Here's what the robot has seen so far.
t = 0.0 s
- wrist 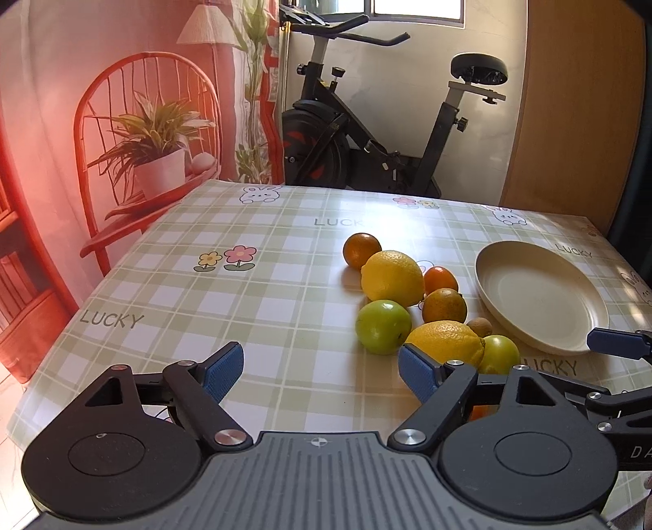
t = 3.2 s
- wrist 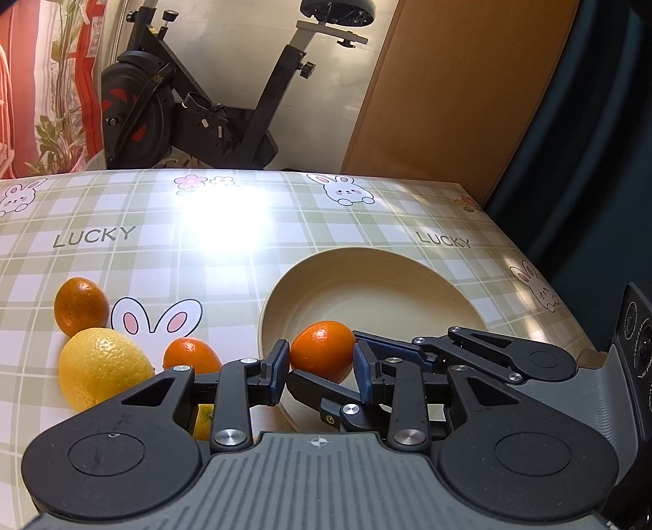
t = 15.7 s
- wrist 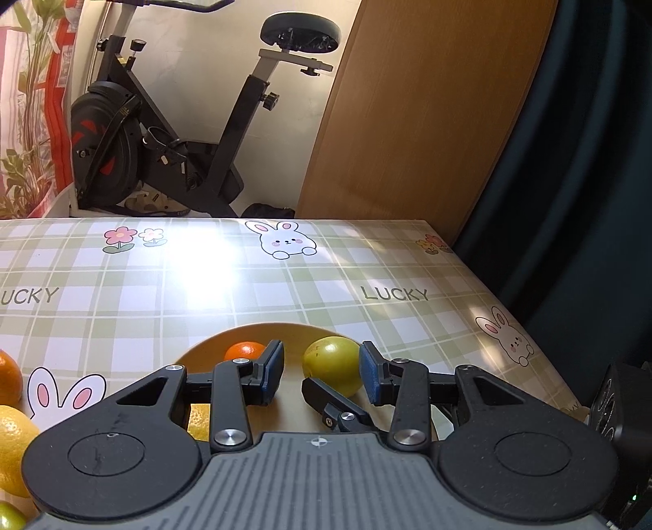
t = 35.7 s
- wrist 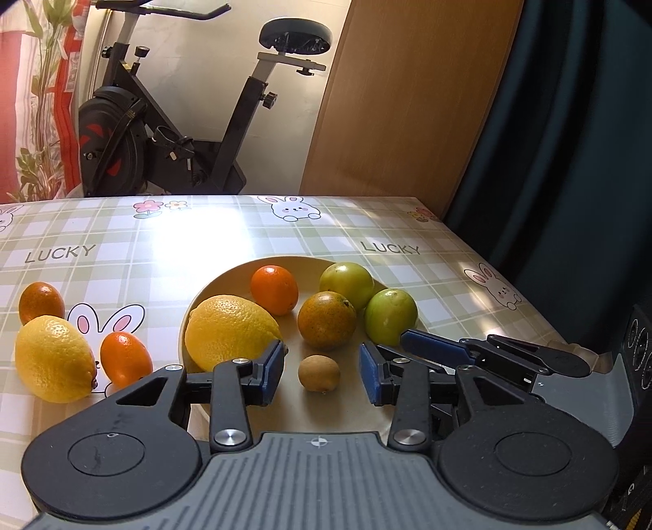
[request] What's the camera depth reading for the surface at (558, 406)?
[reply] 11.5 centimetres
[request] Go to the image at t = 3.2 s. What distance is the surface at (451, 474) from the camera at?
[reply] 4.6 centimetres
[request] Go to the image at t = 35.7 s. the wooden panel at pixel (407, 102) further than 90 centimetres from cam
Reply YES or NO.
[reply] NO
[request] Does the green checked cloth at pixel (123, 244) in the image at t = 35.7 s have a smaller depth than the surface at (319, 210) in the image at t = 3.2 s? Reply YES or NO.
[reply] YES
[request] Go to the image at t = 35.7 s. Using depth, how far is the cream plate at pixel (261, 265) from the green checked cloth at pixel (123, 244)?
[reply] 16.1 centimetres
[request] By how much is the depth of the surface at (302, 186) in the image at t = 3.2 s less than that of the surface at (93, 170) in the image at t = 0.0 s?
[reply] 5.9 centimetres
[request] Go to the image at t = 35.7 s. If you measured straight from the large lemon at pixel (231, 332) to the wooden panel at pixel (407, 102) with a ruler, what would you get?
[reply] 51.7 centimetres
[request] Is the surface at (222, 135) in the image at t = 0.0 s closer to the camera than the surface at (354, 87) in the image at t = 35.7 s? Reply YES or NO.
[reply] NO
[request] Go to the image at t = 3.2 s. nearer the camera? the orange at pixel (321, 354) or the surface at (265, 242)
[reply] the orange at pixel (321, 354)
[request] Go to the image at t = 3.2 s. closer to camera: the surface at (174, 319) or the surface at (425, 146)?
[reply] the surface at (174, 319)
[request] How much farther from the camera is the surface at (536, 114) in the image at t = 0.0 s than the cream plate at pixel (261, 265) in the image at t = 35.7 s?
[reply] 21.5 centimetres
